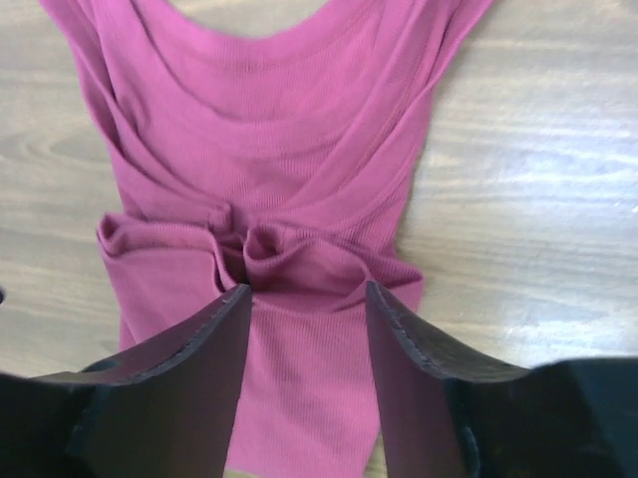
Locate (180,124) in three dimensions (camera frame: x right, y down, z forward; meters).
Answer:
(-0.088, -0.074, 0.247)

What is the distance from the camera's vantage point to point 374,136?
20.5cm

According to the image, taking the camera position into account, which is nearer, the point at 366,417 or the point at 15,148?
the point at 366,417

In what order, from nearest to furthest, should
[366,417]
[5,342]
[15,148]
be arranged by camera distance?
[366,417] → [15,148] → [5,342]

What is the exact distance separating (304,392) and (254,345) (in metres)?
0.04

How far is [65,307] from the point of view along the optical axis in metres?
0.30

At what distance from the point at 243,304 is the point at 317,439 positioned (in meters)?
0.14

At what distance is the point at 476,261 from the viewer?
20.7 cm

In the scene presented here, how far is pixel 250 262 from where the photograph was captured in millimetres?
214

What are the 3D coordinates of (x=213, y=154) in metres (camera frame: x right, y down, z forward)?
(-0.066, -0.054, 0.243)

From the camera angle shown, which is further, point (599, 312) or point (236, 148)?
point (236, 148)

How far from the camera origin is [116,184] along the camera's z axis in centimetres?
27.0

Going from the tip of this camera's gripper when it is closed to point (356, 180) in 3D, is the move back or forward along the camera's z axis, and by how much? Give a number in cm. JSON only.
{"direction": "forward", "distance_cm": 5.5}

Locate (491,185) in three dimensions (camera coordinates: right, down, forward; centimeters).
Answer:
(8.7, -2.9, 19.9)

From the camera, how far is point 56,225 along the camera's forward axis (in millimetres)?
292

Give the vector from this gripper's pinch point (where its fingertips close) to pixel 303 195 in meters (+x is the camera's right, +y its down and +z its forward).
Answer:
(-0.005, -0.045, 0.074)

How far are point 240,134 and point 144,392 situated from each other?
0.20 metres

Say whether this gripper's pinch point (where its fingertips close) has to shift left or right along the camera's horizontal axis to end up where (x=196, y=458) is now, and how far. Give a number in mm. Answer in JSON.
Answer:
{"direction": "left", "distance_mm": 21}

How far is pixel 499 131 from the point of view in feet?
0.64

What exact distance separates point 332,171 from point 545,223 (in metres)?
0.11

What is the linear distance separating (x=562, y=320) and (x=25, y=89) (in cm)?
37.9

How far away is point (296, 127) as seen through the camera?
22.5 cm

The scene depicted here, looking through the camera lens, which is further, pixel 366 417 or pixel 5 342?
pixel 5 342

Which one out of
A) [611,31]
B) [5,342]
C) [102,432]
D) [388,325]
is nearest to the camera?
[102,432]

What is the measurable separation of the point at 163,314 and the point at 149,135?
11.6cm

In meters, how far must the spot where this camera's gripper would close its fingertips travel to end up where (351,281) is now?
0.07

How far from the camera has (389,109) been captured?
197 mm
